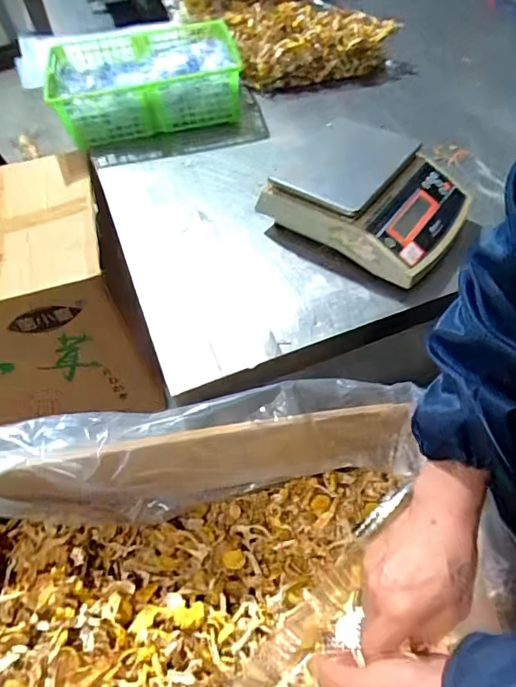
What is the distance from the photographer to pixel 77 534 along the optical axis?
57.7cm

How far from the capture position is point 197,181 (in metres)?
0.769

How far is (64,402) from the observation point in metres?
1.145

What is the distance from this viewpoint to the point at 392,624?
0.327 meters

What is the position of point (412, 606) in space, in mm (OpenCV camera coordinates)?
(110, 186, 325)

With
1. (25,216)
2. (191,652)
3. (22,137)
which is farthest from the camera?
(22,137)

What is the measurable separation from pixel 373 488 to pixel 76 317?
2.151 feet

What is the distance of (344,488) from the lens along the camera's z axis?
646 millimetres

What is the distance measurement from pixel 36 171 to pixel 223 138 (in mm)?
481

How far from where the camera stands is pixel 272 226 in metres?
0.669

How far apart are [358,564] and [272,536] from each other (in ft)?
0.398

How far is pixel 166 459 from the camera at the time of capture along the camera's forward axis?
0.522m

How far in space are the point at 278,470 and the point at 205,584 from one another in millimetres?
175

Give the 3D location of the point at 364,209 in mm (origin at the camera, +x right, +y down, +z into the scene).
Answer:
(133, -167, 569)

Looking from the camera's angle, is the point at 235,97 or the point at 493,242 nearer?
the point at 493,242

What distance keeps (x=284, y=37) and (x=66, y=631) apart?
1.014 m

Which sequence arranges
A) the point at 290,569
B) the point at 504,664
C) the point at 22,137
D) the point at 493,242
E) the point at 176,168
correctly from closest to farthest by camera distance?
the point at 504,664
the point at 493,242
the point at 290,569
the point at 176,168
the point at 22,137

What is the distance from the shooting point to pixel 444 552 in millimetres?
332

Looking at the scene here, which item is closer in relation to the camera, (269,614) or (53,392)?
(269,614)

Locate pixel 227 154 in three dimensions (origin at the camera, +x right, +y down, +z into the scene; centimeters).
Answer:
(-5.5, -33.5, 81.0)

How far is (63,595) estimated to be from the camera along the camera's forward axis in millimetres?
519

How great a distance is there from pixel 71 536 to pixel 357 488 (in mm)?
375
